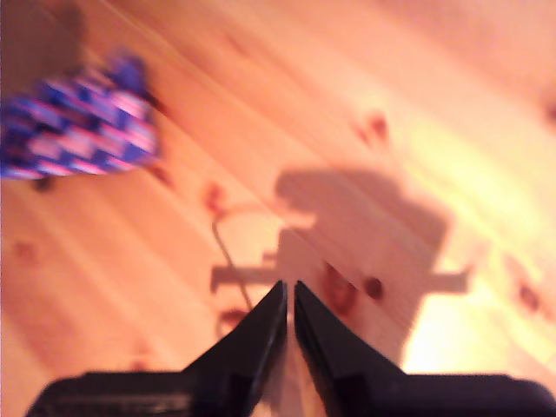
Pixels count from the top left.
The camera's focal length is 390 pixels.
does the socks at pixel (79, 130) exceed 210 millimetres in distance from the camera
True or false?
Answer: True.
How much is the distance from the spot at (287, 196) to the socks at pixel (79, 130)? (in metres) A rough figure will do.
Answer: 0.19 metres.
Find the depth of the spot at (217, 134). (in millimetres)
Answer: 350 millimetres.
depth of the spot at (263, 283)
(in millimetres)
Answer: 319 millimetres.
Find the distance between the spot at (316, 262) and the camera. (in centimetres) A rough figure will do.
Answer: 31 centimetres.
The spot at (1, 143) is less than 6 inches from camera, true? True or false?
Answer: False.
